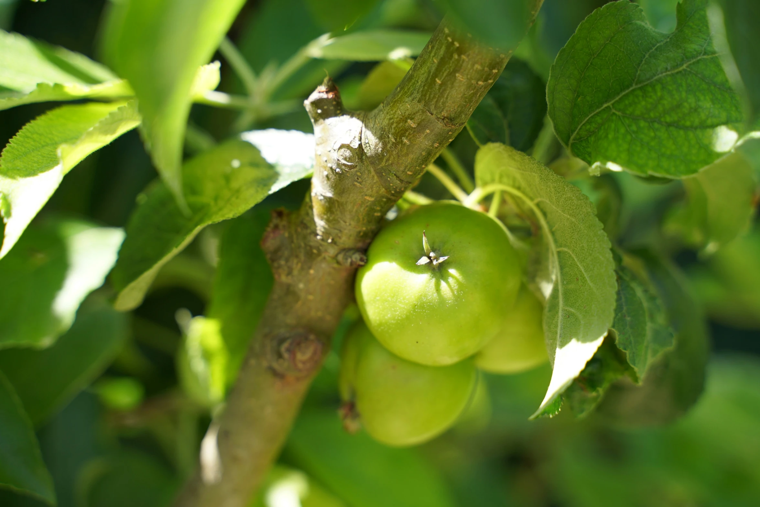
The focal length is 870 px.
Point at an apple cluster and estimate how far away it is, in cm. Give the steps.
Pixel: (435, 322)
Endpoints: (381, 441), (485, 215)
Size in the image = sqrt((485 - 381)^2 + (441 - 215)^2) = 249 px
Actual size: about 6.7 cm
Depth = focal length * actual size / size in the image = 870 * 6.7 / 249 = 23.4 cm
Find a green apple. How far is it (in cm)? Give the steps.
Pixel: (438, 283)
Endpoints: (381, 343), (495, 221)
Size in the image = sqrt((495 - 381)^2 + (343 - 221)^2) = 167 px
Actual size: about 4.4 cm
Depth = focal length * actual size / size in the image = 870 * 4.4 / 167 = 22.9 cm
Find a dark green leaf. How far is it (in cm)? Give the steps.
Pixel: (564, 255)
Endpoints: (523, 153), (589, 358)
Size in the image = sqrt((589 - 523)^2 + (358 - 153)^2) = 215 px
Actual size: about 5.4 cm
Depth = focal length * actual size / size in the image = 870 * 5.4 / 215 = 21.9 cm
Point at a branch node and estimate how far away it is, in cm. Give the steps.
Pixel: (294, 353)
Endpoints: (266, 352), (321, 353)
Size in the image = sqrt((321 - 266)^2 + (353 - 352)^2) = 55 px
Actual size: about 1.6 cm
Depth = focal length * actual size / size in the image = 870 * 1.6 / 55 = 25.3 cm
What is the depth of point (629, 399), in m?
0.32
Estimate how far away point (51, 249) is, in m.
0.30
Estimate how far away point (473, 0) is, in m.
0.17
